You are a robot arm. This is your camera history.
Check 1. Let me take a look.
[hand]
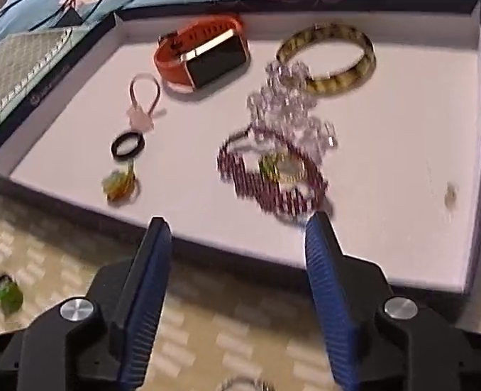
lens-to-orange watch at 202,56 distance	10.5 inches.
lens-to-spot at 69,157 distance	11.0 inches.
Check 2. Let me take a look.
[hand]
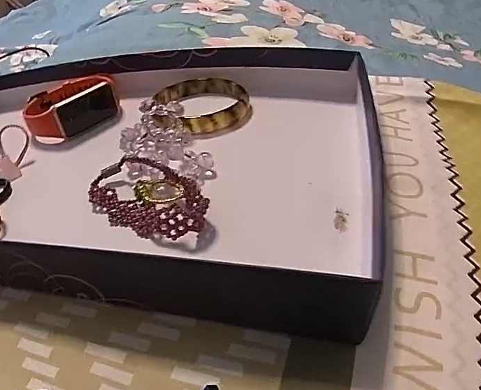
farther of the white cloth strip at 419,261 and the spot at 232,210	The spot at 232,210.
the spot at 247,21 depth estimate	23.6 inches.
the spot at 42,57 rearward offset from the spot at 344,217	25.3 inches.
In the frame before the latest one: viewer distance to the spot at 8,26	31.8 inches.
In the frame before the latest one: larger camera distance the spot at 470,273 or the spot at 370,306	The spot at 470,273.
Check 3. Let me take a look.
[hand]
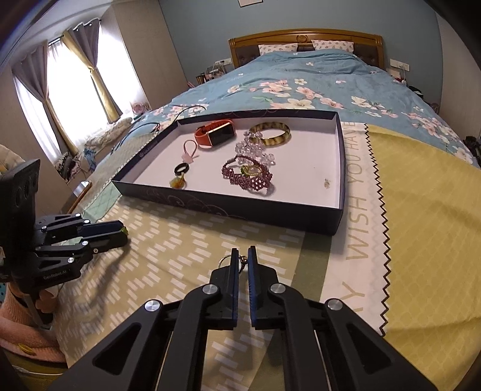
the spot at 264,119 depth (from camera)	10.6 inches.
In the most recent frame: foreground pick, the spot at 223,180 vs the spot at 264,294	The spot at 264,294.
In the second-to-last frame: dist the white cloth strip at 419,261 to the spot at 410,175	2.3 inches.
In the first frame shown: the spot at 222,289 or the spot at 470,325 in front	The spot at 470,325.
